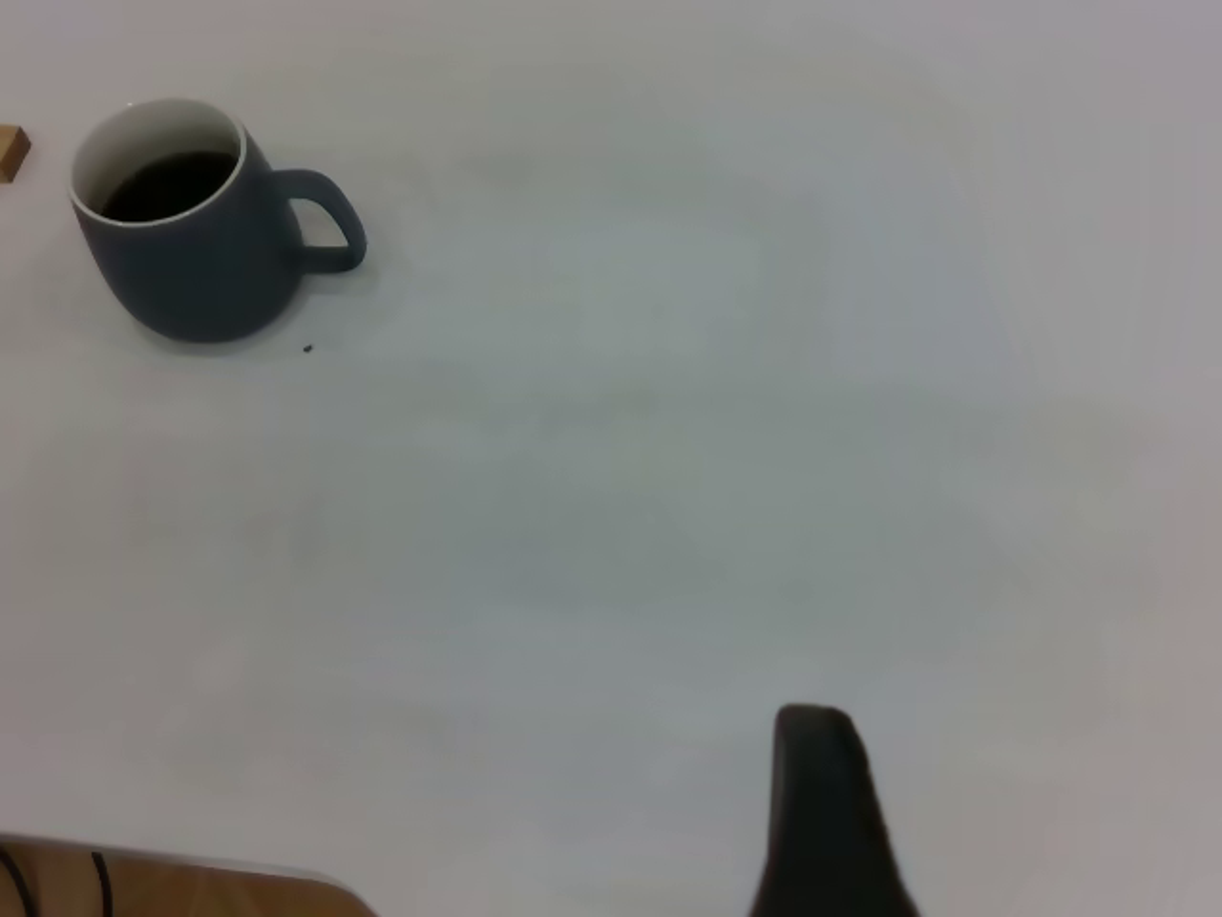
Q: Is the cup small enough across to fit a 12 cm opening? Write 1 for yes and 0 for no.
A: 1
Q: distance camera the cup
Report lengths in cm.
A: Looks like 54.6 cm.
